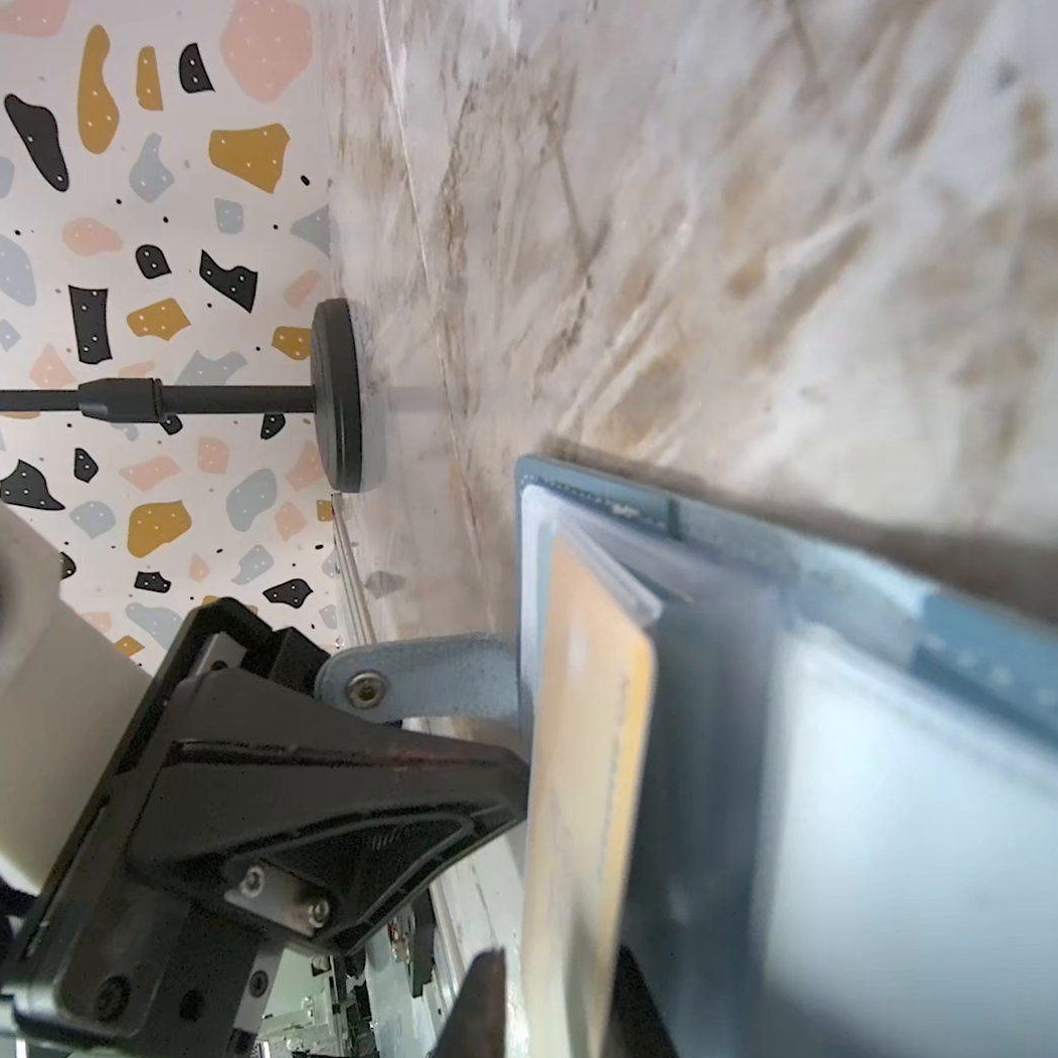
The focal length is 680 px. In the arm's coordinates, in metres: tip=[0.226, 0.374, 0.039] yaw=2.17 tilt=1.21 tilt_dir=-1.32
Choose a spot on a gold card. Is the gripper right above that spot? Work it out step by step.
Gold card: pixel (595, 693)
Going straight down, the gripper lands at: (562, 982)
Error right in the image: about 0.003 m
Error up in the image: about 0.039 m
Image right, in the arm's axes = (cos(yaw), sin(yaw)) = (cos(2.17), sin(2.17)) = (-0.564, 0.826)
Image up, in the arm's axes = (-sin(yaw), cos(yaw)) = (-0.826, -0.564)
Move = error right * image right + error up * image up = 0.003 * (-0.564, 0.826) + 0.039 * (-0.826, -0.564) = (-0.034, -0.020) m
Goal = tip + move = (0.226, 0.374) + (-0.034, -0.020) = (0.192, 0.354) m
Length of the move = sqrt((-0.034)^2 + (-0.020)^2) = 0.039 m
Lined up (within 0.02 m)? 0.039 >= 0.02, so no
